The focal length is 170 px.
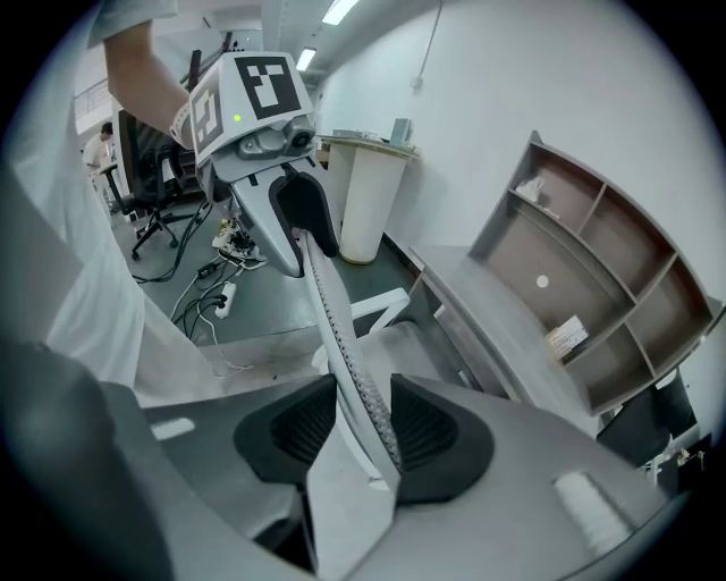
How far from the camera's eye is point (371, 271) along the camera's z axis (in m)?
1.194

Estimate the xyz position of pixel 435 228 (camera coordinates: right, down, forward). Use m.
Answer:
(0.457, -0.394, 1.016)

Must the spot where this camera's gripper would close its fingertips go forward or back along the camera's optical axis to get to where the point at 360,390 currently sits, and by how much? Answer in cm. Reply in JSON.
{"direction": "back", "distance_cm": 1.9}

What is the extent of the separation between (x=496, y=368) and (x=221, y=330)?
1059 mm

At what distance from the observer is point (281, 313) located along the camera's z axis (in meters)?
0.798

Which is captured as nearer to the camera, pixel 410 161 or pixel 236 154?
pixel 236 154

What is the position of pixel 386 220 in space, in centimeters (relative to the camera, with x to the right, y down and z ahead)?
(14.8, -45.2, 106.4)

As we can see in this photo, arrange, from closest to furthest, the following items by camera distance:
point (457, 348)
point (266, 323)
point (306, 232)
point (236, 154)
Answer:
1. point (236, 154)
2. point (306, 232)
3. point (266, 323)
4. point (457, 348)

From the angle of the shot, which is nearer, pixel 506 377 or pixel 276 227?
pixel 276 227

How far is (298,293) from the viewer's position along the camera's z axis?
90.8cm

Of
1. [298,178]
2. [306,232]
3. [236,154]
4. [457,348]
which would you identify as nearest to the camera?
[236,154]

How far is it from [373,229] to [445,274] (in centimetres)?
63.4

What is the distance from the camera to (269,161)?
0.110 metres

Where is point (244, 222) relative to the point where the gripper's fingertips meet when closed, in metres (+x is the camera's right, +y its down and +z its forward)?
(-0.090, -0.108, 0.011)

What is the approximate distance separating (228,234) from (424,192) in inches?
54.91

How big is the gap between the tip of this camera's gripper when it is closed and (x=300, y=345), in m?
0.854

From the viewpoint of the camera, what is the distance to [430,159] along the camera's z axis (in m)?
0.909

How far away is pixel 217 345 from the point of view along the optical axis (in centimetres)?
59.7

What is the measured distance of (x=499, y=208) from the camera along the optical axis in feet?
1.831

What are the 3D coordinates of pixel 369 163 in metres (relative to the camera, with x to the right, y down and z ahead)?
(0.030, -0.658, 0.777)

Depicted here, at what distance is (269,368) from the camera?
0.833 meters

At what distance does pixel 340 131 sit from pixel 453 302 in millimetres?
1402

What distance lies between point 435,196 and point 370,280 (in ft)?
2.248

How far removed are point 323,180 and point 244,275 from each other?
3.250ft

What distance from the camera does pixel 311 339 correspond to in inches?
34.15

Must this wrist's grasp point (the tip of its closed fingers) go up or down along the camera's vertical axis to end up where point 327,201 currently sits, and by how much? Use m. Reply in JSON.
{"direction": "up", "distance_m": 0.144}

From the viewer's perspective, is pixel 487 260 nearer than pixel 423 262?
No
